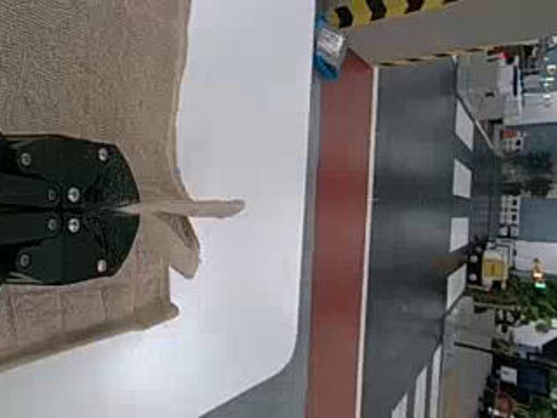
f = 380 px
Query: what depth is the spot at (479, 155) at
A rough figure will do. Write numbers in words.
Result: Eight thousand six hundred three millimetres
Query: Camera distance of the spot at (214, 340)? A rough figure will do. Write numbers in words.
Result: Three hundred sixty-seven millimetres
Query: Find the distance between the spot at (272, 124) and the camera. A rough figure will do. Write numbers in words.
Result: Four hundred thirty-two millimetres
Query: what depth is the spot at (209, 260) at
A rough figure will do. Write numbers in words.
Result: Three hundred fifty-seven millimetres
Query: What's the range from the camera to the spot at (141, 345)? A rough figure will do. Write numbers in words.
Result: Two hundred ninety-seven millimetres
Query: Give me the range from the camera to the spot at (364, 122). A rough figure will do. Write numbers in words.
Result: Two thousand nine hundred forty-four millimetres
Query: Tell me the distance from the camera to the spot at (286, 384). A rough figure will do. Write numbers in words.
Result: Two thousand seventy-three millimetres
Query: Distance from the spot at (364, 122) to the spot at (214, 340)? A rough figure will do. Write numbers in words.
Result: Two thousand seven hundred ninety-three millimetres
